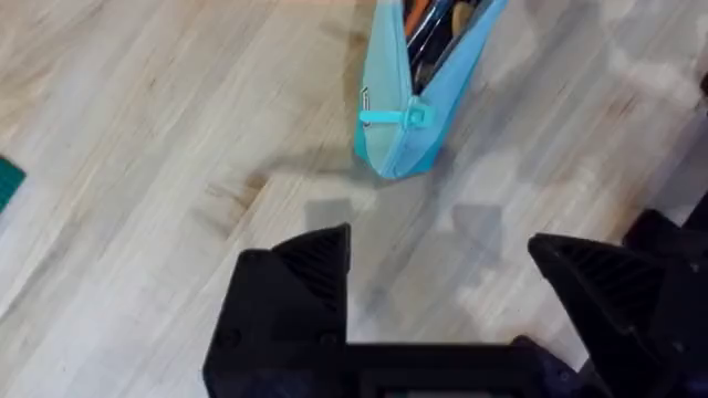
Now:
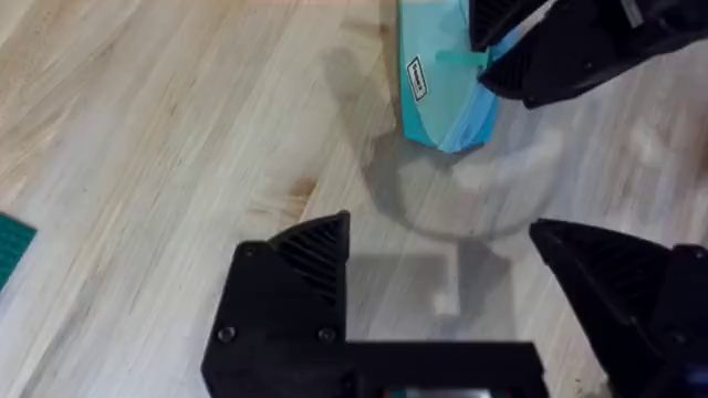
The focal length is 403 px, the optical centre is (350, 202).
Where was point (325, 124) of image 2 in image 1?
[287, 124]
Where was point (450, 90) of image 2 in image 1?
[388, 134]
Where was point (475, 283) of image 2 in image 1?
[385, 290]
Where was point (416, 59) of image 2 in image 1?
[367, 89]
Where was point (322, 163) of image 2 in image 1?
[277, 160]
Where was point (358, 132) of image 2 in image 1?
[316, 137]
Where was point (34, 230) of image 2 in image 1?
[24, 174]
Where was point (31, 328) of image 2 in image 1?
[20, 255]
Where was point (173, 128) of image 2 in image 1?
[149, 102]
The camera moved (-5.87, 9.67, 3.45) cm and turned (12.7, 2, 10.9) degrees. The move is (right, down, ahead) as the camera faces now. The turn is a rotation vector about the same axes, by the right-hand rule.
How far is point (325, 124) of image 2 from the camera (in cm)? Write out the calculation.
Same point in image 1: (287, 124)
Lens distortion: small
Without the rotation = (287, 124) rotated by (-12.7, -2, -10.9) degrees = (268, 228)
Parallax in y = 228 − 124 = 104 px
Pixels from centre = 228 − 202 = 26 px
Depth = (focal length × move down − pixels from centre × move ahead) ÷ parallax = (403 × 9.67 − 26 × 3.45) ÷ 104 = (3897.01 − 89.7) ÷ 104 = 3807.31 ÷ 104 = 36.6 cm
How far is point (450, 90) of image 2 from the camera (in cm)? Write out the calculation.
Same point in image 1: (388, 134)
Lens distortion: small
Without the rotation = (388, 134) rotated by (-12.7, -2, -10.9) degrees = (369, 219)
Parallax in y = 219 − 90 = 129 px
Pixels from centre = 219 − 202 = 17 px
Depth = (focal length × move down − pixels from centre × move ahead) ÷ parallax = (403 × 9.67 − 17 × 3.45) ÷ 129 = (3897.01 − 58.65) ÷ 129 = 3838.36 ÷ 129 = 29.8 cm
